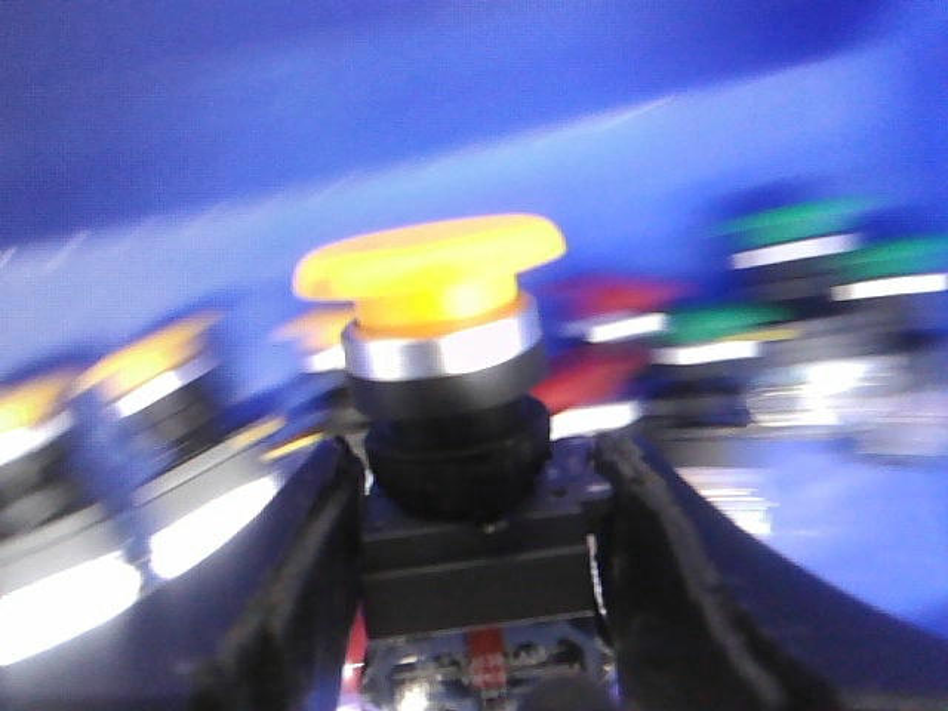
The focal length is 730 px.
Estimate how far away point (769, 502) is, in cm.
26.6
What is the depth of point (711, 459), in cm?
24.2
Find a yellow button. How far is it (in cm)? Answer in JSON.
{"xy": [433, 274], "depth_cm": 10.1}
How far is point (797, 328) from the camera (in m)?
0.245
